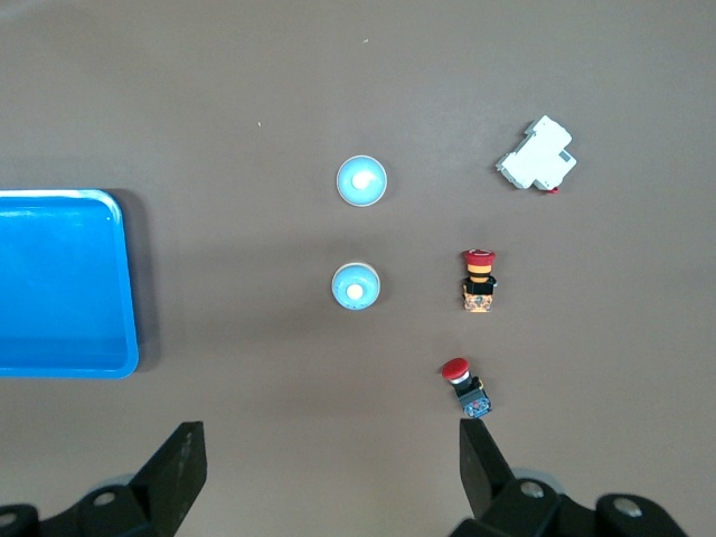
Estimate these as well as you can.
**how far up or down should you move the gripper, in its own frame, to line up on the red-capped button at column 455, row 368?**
12.0 cm down

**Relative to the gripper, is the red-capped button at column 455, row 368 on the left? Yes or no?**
No

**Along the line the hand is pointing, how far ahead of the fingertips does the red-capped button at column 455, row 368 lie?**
40.4 cm

